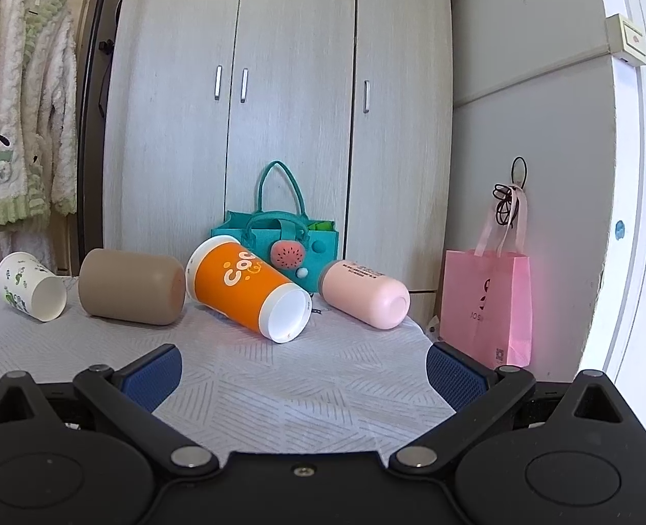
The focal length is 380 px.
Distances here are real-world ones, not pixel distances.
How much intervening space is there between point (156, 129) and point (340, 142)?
20.33 inches

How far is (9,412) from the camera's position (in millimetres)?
61

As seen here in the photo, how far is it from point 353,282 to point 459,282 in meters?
0.628

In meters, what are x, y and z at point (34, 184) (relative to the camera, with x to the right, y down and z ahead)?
(-0.643, -0.176, 0.661)

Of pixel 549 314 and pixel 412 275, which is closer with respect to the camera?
pixel 549 314

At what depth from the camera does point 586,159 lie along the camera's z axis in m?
0.617

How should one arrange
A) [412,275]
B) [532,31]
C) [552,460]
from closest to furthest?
[552,460] < [532,31] < [412,275]

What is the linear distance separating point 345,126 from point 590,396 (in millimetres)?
1063

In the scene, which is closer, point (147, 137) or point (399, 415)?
point (399, 415)

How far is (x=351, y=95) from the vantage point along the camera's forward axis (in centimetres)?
103.2

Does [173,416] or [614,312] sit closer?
[173,416]

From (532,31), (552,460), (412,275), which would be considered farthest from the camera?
(412,275)

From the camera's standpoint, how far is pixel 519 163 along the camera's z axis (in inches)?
33.54

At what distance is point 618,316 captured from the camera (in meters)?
0.602

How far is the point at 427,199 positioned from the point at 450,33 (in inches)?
23.17

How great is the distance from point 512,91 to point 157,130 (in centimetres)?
96.1

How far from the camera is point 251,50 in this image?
931 millimetres

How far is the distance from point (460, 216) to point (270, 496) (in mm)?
1202

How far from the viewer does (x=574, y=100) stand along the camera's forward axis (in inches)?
24.81

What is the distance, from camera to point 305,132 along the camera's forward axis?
102.3 centimetres

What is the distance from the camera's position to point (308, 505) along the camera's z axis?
4.5cm

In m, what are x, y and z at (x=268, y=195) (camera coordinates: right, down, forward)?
(-0.148, -0.184, 1.028)

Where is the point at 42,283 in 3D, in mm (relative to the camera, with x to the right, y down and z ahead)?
(-292, 22, 321)
